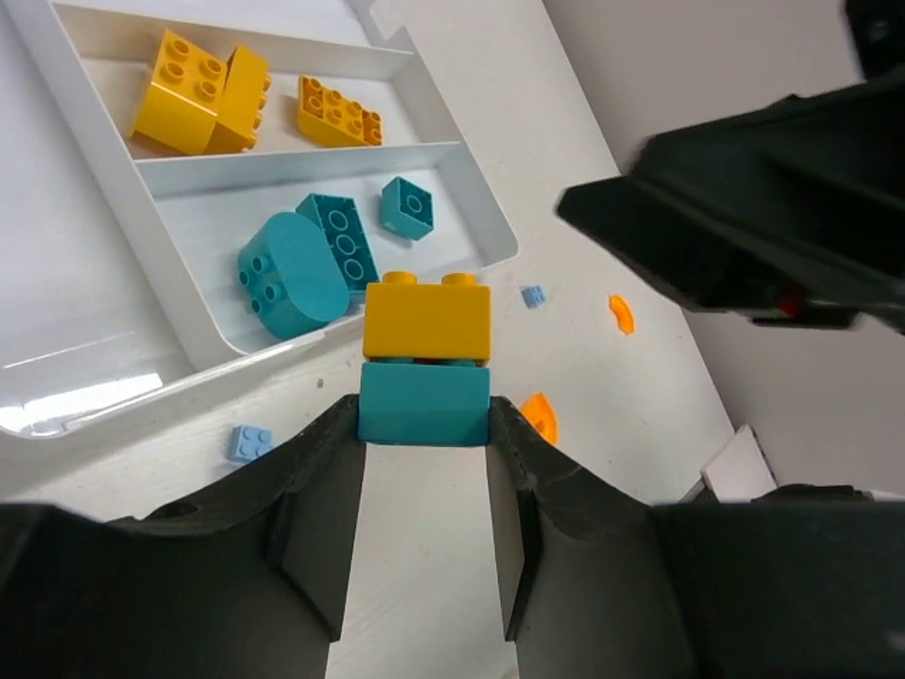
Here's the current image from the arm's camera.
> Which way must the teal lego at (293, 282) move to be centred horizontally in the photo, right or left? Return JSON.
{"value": "right"}
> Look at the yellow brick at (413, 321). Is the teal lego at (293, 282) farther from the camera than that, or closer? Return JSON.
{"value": "farther"}
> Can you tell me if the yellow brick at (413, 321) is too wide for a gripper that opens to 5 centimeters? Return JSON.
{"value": false}
